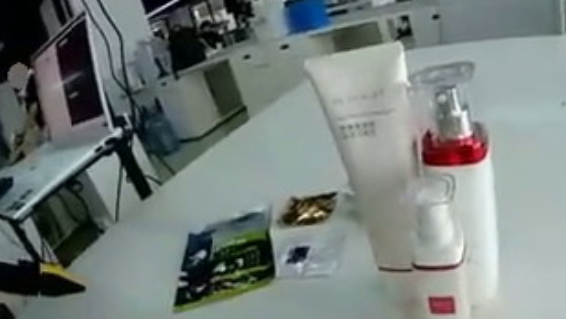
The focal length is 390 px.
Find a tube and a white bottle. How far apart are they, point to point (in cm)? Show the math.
Tube: at (361, 87), depth ≈ 21.4 cm
White bottle: at (438, 242), depth ≈ 18.7 cm
Offset across the image ≈ 9.3 cm
Depth offset = 21.4 - 18.7 = 2.7 cm
Total distance = sqrt(offset across the image^2 + depth offset^2) = sqrt(9.3^2 + 2.7^2) = 9.7 cm
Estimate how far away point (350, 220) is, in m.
0.404
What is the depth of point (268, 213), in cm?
47.3
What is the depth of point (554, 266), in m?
0.263
